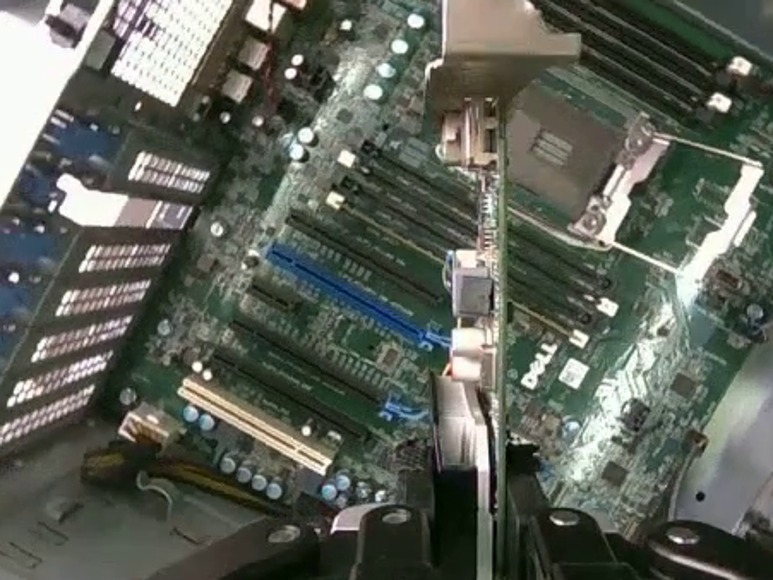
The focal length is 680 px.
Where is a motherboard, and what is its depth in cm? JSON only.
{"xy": [667, 196], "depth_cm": 34.8}
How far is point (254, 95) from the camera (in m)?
0.343
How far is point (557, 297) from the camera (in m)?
0.348
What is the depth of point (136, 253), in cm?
30.2
